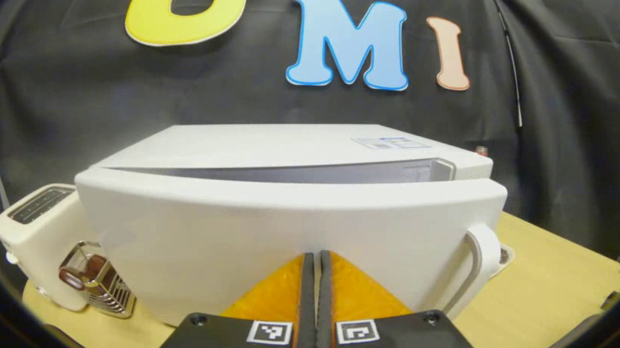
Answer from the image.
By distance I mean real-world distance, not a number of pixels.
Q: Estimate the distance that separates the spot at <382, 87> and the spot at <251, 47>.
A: approx 14.6 in
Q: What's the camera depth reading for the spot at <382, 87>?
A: I'd say 24.2 in.
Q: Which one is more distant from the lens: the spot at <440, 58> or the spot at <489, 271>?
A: The spot at <440, 58> lies farther out.
